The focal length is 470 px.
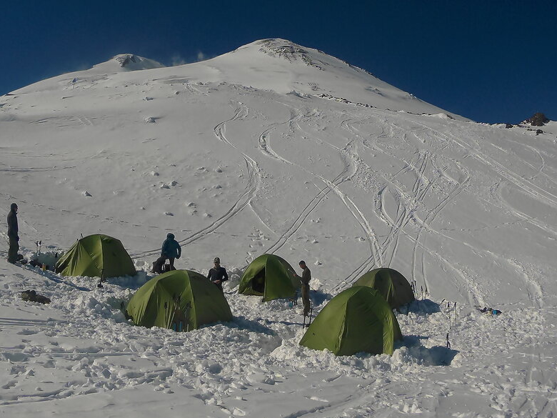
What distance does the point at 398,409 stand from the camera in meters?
7.33

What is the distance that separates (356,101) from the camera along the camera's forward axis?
212 ft

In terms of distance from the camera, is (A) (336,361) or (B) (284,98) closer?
(A) (336,361)

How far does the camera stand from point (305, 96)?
166 ft

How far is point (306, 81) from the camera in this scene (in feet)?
262

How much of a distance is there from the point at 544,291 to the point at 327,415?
1189cm

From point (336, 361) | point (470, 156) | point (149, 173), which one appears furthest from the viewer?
point (470, 156)

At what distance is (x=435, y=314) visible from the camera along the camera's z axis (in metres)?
14.1

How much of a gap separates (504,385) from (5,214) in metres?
16.5

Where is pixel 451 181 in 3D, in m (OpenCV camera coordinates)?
(9.26, -1.53, 26.91)

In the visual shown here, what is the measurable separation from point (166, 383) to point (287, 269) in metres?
7.33

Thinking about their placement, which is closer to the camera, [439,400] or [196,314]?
[439,400]

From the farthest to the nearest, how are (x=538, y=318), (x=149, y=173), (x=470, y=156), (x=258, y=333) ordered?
(x=470, y=156) → (x=149, y=173) → (x=538, y=318) → (x=258, y=333)

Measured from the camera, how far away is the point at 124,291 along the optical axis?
12.5m

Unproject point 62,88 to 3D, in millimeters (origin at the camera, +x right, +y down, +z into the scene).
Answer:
(-30966, -17323, 64264)

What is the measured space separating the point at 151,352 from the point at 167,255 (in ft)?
19.3

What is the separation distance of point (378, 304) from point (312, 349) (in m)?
1.72

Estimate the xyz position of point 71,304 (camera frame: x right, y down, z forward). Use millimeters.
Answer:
(-4817, 2234, 10539)

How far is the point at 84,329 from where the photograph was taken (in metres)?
9.26

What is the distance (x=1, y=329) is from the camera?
8.17m

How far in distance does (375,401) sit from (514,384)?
2.67 metres

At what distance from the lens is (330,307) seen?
10.4 metres

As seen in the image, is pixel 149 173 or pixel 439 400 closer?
pixel 439 400
